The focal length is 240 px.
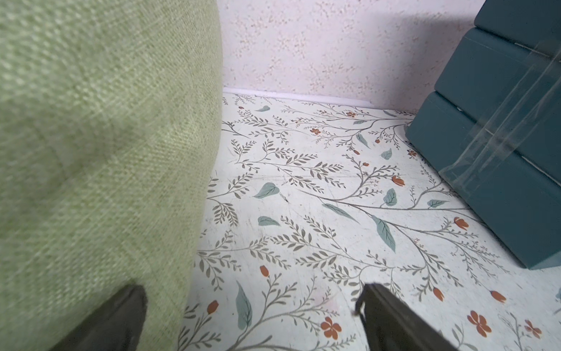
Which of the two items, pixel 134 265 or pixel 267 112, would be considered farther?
pixel 267 112

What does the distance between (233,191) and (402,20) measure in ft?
1.250

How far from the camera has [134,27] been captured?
3.32 inches

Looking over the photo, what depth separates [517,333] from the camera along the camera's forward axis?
219 mm

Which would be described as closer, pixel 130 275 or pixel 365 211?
pixel 130 275

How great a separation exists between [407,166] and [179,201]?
322mm

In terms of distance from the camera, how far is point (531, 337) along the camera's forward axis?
0.719ft

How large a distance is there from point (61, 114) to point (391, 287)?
249 mm

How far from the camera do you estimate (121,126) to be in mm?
82

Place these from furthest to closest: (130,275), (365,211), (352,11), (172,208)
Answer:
(352,11) > (365,211) > (172,208) > (130,275)

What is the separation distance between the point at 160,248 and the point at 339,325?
5.95 inches

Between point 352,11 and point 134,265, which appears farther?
point 352,11

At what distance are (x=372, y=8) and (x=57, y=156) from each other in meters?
0.452

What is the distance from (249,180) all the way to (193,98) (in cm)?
15.1

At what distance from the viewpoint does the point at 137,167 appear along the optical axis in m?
0.090

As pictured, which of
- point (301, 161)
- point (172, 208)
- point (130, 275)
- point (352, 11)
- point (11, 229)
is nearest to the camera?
point (11, 229)

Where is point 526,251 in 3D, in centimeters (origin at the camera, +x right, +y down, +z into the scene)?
(24.2, 6.9, 26.7)

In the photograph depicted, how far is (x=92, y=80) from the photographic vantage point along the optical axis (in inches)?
2.69

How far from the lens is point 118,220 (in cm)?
8.2

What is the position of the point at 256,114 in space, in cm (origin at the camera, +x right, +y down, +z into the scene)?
(-4.1, -9.1, 37.5)

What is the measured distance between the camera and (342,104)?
0.452 metres

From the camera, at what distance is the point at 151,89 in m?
0.096

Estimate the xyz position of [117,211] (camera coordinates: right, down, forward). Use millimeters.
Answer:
(-58, 12, 82)
